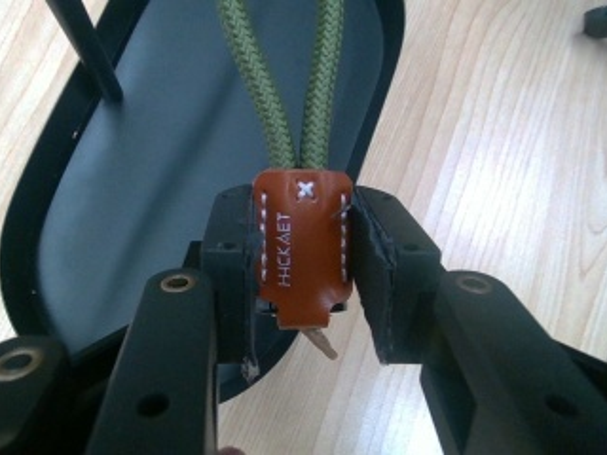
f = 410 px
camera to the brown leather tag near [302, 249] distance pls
10.4 cm
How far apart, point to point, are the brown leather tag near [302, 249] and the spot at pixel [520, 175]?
22.1 cm
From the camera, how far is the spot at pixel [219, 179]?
23.5 cm
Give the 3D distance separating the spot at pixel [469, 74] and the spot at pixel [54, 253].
27.3 cm
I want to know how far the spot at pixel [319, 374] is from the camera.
23.3 cm
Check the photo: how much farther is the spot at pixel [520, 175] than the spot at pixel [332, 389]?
3.8 cm
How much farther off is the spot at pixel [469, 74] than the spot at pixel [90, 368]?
20.5 cm
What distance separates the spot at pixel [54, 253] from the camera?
21.2 cm
